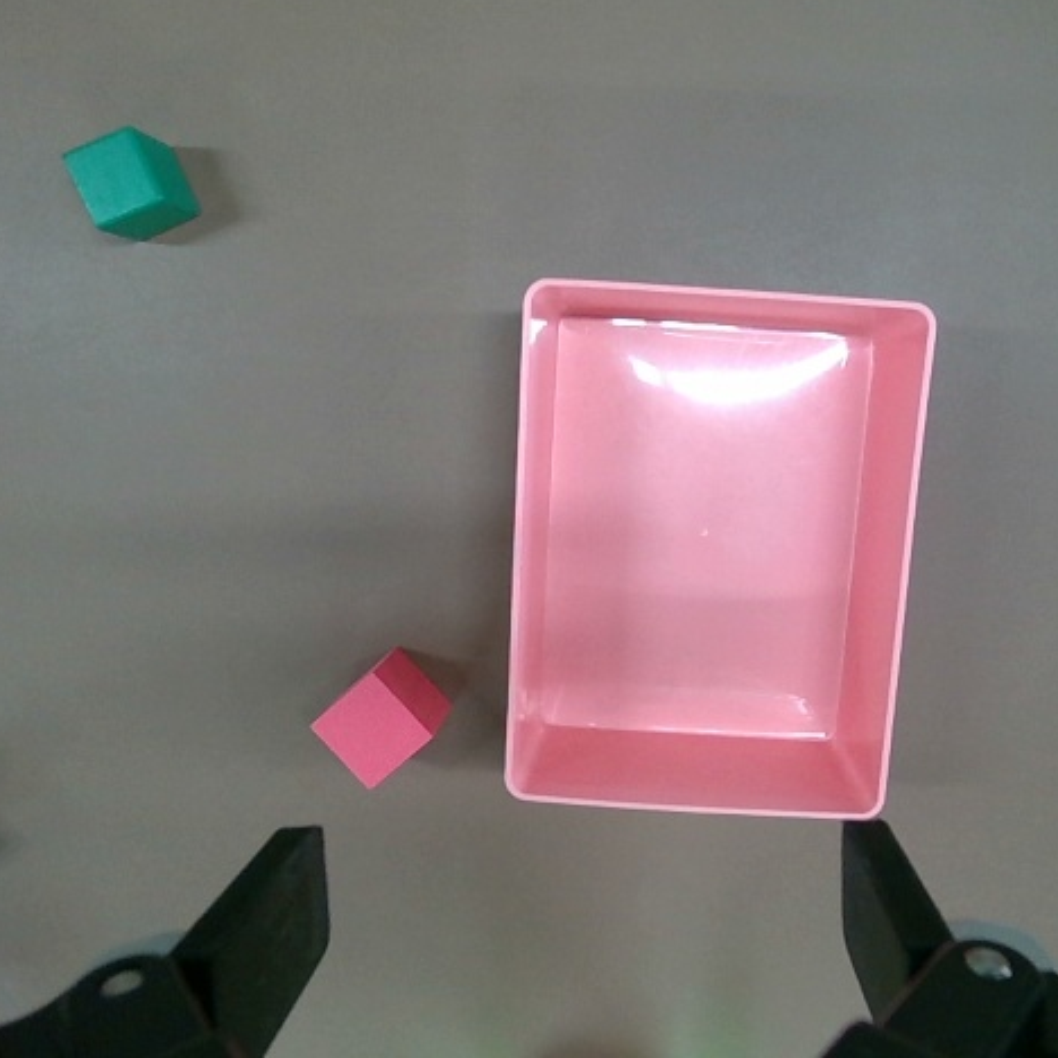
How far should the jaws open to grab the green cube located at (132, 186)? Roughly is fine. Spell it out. Sixty-two millimetres
